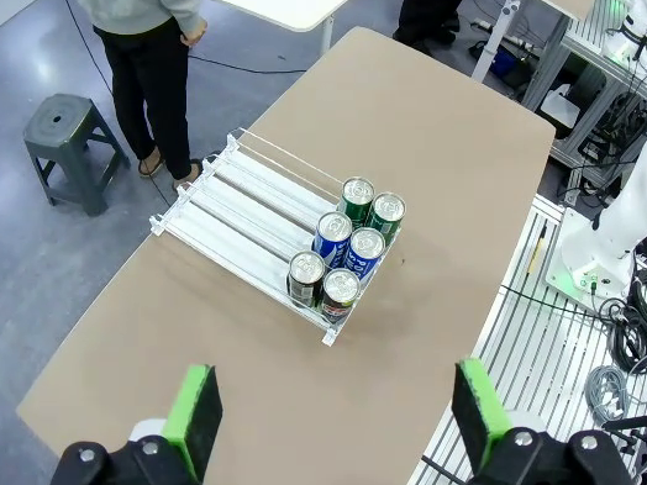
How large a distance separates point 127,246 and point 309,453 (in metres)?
1.36

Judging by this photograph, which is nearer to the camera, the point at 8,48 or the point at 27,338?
the point at 27,338

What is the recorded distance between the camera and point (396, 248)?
802 millimetres

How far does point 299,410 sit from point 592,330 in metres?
0.73

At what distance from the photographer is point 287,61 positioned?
7.541 ft

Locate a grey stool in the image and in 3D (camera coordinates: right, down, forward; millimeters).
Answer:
(66, 136), at (-949, -382, 1412)

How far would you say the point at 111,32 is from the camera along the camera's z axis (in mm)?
1062

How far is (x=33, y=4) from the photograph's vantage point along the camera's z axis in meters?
2.40

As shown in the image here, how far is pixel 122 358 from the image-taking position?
66.3 cm

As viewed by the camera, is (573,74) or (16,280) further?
(573,74)

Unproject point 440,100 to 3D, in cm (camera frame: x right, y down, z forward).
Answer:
(27.6, -33.7, 99.4)

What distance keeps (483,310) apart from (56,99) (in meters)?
1.69

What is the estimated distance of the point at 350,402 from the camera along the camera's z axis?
2.206 ft

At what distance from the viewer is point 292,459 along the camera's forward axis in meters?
0.62

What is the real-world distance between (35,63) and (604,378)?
3050 mm

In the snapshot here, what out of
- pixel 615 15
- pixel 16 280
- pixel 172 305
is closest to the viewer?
pixel 172 305

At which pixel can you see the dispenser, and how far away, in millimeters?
(238, 194), 815 millimeters

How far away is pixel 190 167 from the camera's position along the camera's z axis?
71.29 inches

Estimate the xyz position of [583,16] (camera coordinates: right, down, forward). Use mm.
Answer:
(1020, -888, 1378)
